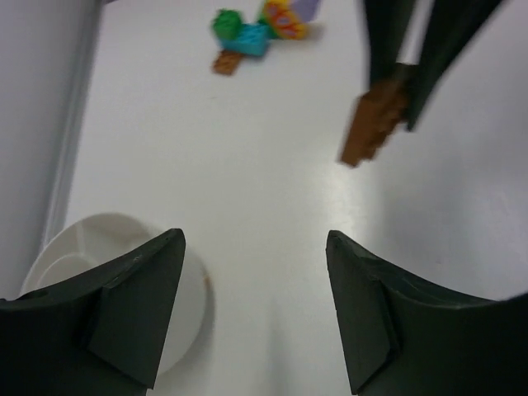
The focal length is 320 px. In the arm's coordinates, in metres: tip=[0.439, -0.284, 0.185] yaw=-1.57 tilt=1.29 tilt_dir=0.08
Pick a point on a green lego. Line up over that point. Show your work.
Green lego: at (226, 26)
Where the gripper would land: (315, 289)
Error right in the picture ≈ -0.083 m
Error up in the picture ≈ 0.318 m
Picture right, in the arm's axes = (cos(yaw), sin(yaw)) = (cos(-1.57), sin(-1.57)) = (0.001, -1.000)
Picture up, in the arm's axes = (-sin(yaw), cos(yaw)) = (1.000, 0.001)
Move = error right · picture right + error up · picture up = -0.083 · (0.001, -1.000) + 0.318 · (1.000, 0.001) = (0.318, 0.083) m
Goal = tip + move = (0.439, -0.284) + (0.318, 0.083) = (0.757, -0.201) m
Length of the move = √(0.318² + 0.083²) = 0.329 m
Lined up before moving (within 0.02 m)? 0.329 ≥ 0.02, so no
